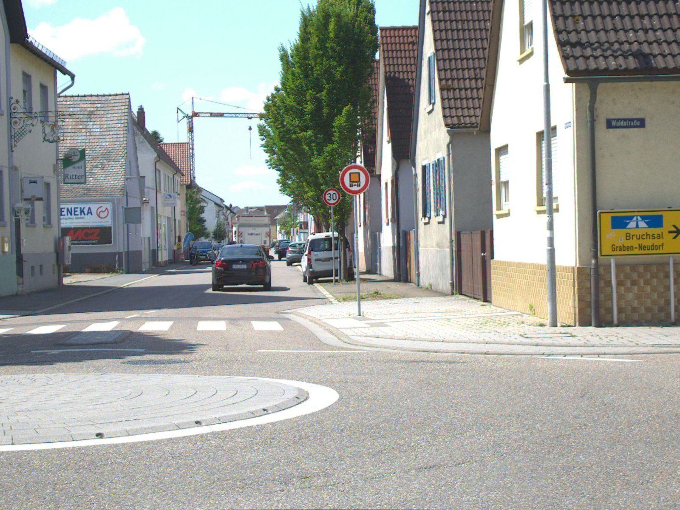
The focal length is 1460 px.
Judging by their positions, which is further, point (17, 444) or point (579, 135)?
point (579, 135)

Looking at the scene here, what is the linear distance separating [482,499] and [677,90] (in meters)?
15.0

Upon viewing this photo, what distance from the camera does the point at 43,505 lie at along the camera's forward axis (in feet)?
26.6

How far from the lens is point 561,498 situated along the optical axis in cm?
835

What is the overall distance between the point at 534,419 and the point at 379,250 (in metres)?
52.1

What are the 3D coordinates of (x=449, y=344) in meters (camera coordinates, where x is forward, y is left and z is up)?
(20.58, -1.54, -1.25)

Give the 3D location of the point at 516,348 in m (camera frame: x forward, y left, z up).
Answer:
(19.52, -2.36, -1.24)

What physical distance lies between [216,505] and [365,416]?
382cm

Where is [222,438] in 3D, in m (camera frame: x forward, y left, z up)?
(10.54, 0.85, -1.32)

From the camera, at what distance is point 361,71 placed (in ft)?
158

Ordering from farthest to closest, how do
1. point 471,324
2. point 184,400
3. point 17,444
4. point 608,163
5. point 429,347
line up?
point 471,324
point 608,163
point 429,347
point 184,400
point 17,444

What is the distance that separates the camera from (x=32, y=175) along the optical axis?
46.9 meters

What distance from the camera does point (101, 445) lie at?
1027 cm

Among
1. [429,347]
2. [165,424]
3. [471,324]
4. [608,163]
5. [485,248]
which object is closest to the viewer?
[165,424]

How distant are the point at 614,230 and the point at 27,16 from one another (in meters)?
27.9

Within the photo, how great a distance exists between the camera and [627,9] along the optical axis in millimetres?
22533

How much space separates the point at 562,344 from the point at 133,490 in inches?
468

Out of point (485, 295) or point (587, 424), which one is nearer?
point (587, 424)

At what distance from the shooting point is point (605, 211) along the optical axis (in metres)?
21.9

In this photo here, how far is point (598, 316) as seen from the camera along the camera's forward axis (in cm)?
2202

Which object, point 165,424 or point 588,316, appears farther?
point 588,316

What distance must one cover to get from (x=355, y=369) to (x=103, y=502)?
844cm

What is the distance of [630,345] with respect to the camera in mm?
19143
